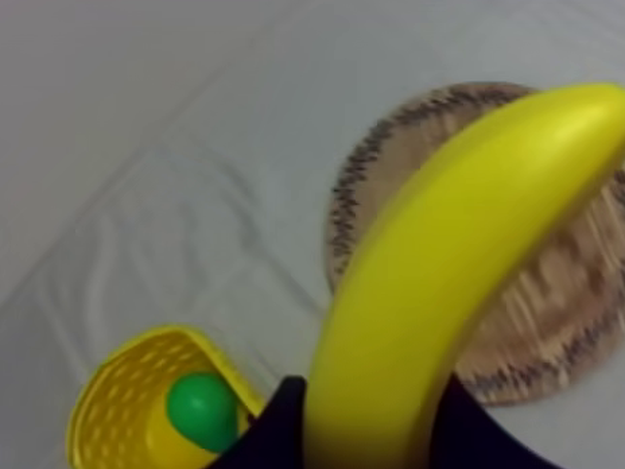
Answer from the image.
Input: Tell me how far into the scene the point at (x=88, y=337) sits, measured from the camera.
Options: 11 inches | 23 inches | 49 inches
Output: 23 inches
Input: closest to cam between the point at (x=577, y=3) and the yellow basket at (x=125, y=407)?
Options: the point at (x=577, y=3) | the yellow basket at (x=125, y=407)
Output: the yellow basket at (x=125, y=407)
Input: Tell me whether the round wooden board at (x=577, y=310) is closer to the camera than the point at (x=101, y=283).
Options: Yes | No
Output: Yes
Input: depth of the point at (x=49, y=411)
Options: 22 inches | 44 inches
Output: 22 inches
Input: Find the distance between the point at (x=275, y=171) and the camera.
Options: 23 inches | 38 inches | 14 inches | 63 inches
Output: 23 inches
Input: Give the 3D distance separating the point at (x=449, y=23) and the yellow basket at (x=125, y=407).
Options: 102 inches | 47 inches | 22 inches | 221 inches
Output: 22 inches
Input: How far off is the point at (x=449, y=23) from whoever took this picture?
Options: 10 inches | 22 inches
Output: 22 inches
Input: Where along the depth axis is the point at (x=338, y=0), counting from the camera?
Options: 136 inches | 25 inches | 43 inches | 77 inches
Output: 25 inches
